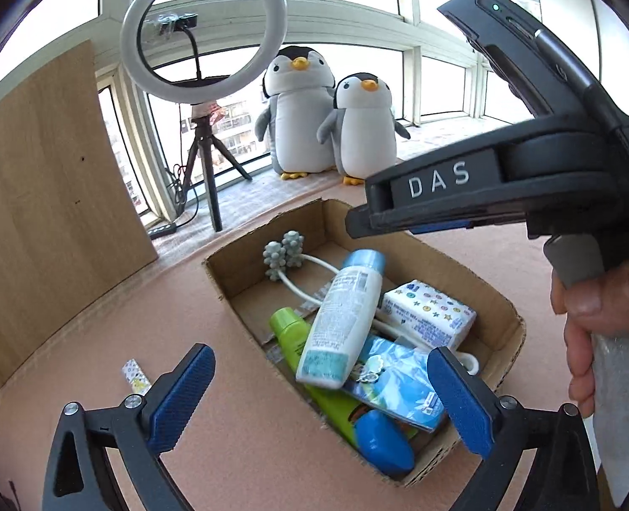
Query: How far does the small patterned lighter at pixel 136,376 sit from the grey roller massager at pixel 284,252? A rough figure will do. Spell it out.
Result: Two hundred fourteen millimetres.
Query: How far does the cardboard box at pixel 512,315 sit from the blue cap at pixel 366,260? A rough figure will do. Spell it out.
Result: One hundred forty-four millimetres.
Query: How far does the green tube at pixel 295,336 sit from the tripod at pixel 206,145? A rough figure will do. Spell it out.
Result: Three hundred fifty millimetres.
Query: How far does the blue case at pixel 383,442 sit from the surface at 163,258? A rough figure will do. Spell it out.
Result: Three hundred ninety-one millimetres.
